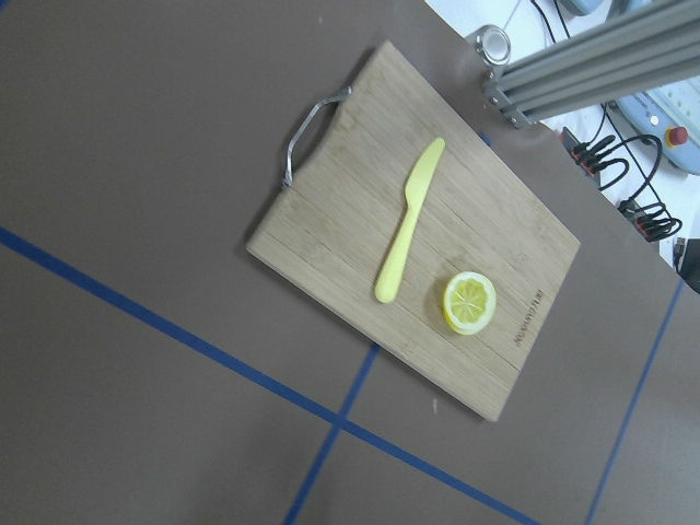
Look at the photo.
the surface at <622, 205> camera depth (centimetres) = 74
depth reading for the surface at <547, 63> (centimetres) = 48
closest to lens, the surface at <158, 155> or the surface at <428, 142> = surface at <158, 155>
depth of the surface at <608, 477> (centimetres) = 67
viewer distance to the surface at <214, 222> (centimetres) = 43
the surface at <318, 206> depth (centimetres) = 46
